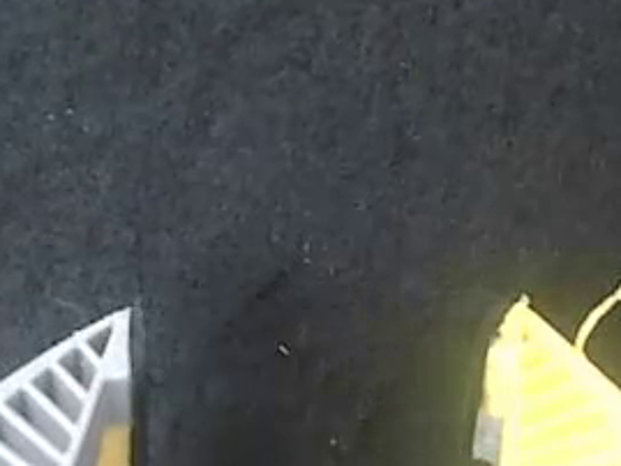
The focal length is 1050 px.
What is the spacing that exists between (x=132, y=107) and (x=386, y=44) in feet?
0.122

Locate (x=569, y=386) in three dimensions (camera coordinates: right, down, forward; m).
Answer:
(0.027, 0.016, 0.111)

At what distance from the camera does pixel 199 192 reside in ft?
0.475

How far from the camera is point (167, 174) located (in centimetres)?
14.5

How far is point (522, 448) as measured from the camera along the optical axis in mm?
102

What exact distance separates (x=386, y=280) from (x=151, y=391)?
0.116 ft

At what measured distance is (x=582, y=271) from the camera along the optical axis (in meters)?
0.146

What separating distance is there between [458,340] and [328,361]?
0.018 metres

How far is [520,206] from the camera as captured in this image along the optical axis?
5.78 inches

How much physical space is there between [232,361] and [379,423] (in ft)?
0.070

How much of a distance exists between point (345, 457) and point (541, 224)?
0.136 ft

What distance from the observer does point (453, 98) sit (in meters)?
0.148

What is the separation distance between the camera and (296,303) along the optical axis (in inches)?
5.65

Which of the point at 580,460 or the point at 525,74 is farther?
the point at 525,74

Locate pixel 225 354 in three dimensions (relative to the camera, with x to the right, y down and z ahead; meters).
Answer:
(-0.012, 0.016, 0.142)

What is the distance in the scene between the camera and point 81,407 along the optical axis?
0.360 feet

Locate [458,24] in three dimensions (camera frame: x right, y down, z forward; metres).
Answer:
(0.021, -0.030, 0.150)

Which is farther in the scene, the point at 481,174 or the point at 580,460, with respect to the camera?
the point at 481,174

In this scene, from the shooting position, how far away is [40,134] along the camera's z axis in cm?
14.5
